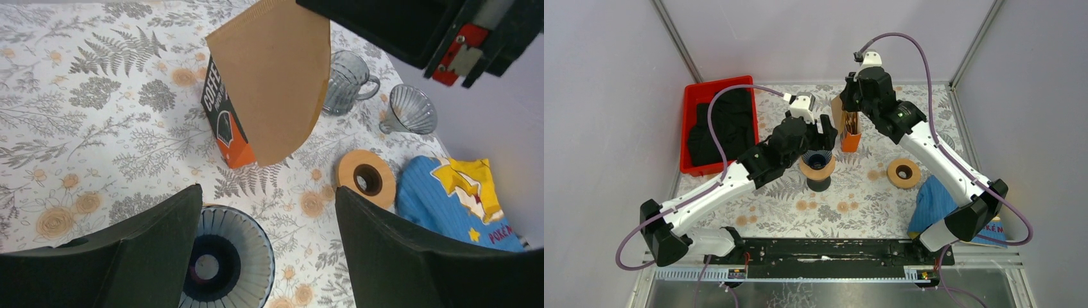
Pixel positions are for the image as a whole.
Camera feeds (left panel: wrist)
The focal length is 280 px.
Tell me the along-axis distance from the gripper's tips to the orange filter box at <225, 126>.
0.217 metres.
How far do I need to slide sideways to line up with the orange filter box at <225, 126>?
Something like 0.069 metres left.
